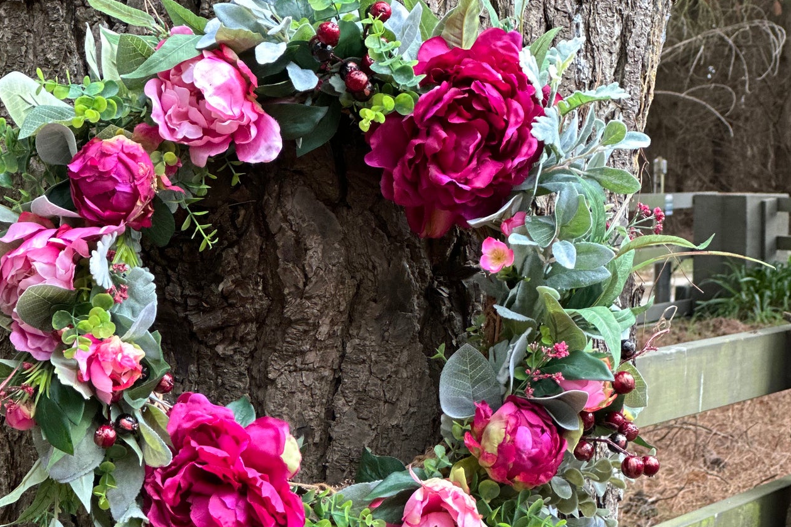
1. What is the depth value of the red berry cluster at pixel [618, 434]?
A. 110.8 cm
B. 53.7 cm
A
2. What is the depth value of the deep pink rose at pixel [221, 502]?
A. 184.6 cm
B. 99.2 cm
B
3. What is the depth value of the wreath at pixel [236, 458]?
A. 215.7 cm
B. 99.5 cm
B
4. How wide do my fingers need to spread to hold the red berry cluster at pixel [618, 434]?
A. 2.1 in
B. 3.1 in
A
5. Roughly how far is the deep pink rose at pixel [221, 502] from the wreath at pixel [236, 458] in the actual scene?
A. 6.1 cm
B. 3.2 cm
B
